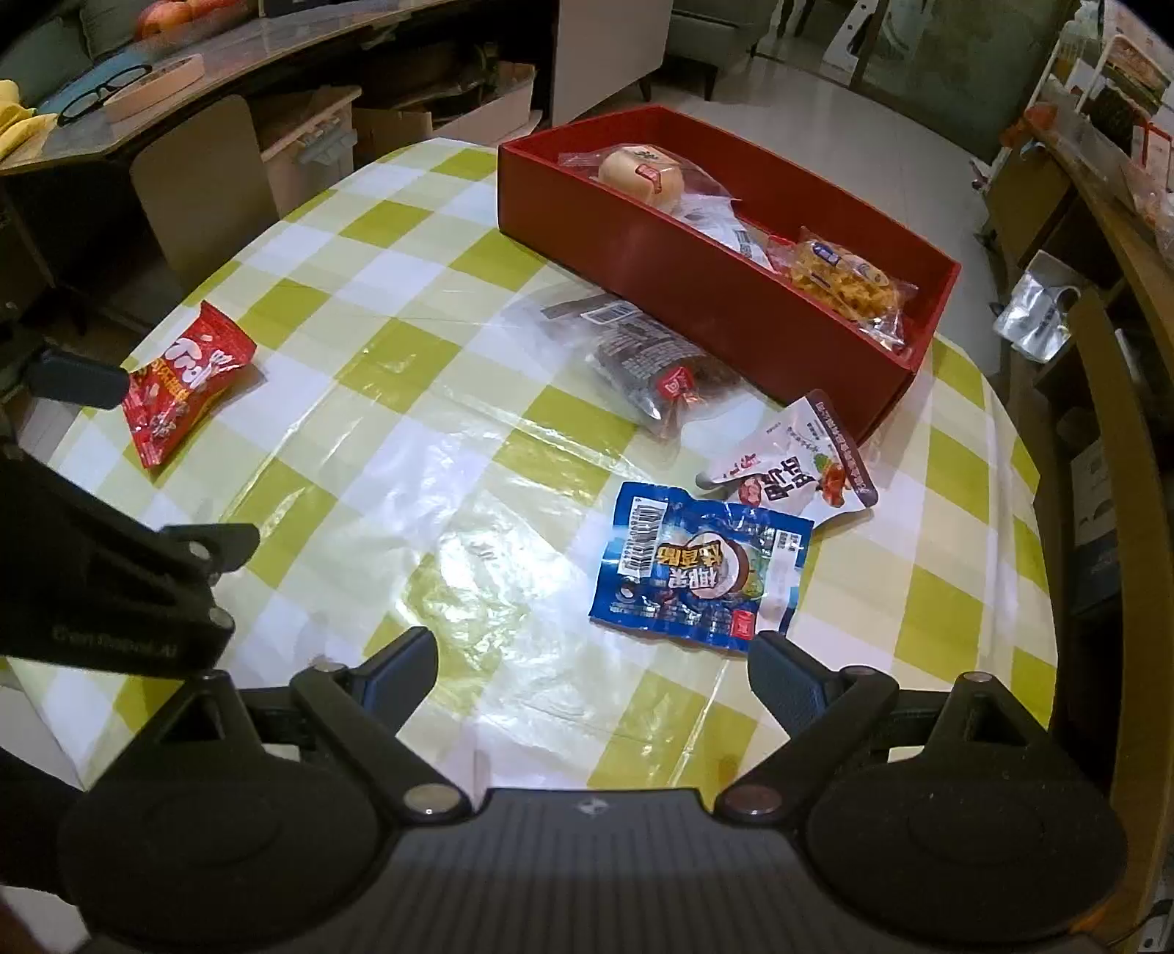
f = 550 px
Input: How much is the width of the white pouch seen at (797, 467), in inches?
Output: I'd put it at 2.1 in.
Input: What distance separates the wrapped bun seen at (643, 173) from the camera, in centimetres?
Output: Approximately 30.3 cm.
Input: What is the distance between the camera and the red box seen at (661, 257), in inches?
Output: It's roughly 11.0 in from the lens.
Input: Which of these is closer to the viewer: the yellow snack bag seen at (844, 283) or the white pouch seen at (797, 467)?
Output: The white pouch sits closer.
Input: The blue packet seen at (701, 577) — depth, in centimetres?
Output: It's roughly 22.7 cm from the lens.
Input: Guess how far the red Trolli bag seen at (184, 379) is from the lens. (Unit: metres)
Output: The camera is 0.255 m from the red Trolli bag seen at (184, 379).
